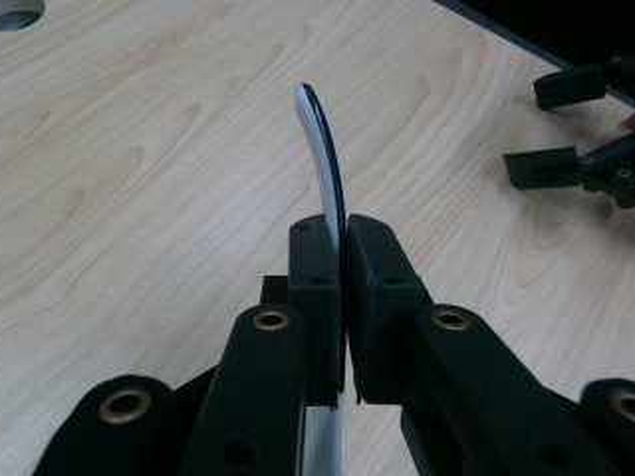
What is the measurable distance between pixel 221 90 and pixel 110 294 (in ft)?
0.511

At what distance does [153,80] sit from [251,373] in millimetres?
278

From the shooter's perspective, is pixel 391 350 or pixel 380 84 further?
pixel 380 84

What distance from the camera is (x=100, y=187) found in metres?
0.240

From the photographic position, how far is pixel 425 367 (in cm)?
6.9

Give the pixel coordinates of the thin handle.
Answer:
[320, 149]

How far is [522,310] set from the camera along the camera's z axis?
241mm

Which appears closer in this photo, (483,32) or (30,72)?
(30,72)

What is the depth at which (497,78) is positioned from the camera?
33.5cm

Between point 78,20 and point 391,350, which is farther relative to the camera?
point 78,20

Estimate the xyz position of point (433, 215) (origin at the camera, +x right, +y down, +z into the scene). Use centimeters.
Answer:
(6.9, -1.4, 26.4)

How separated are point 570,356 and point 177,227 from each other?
221mm

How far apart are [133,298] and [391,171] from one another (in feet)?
0.556

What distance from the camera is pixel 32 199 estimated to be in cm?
23.1

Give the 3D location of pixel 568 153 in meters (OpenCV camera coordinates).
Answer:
(0.139, -0.047, 0.245)

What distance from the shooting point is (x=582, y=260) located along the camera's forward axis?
26.3cm

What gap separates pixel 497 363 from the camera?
0.064 metres

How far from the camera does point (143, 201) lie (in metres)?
0.240
